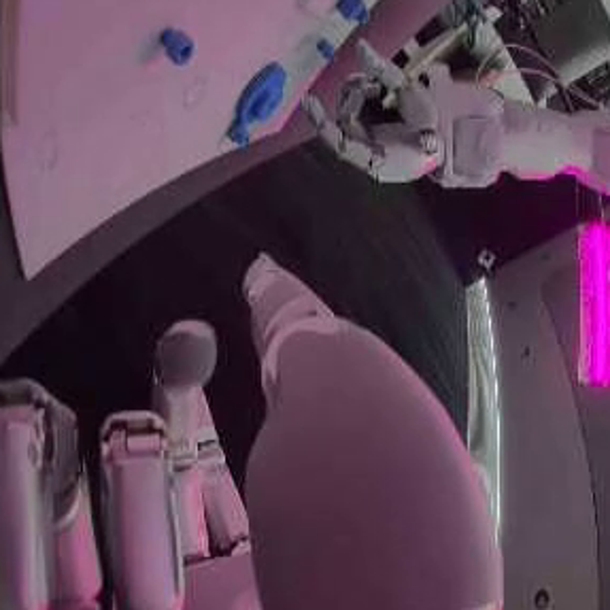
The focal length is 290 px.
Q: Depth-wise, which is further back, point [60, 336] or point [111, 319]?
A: Point [111, 319].
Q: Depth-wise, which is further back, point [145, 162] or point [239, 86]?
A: Point [239, 86].
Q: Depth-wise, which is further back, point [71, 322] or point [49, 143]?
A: Point [71, 322].
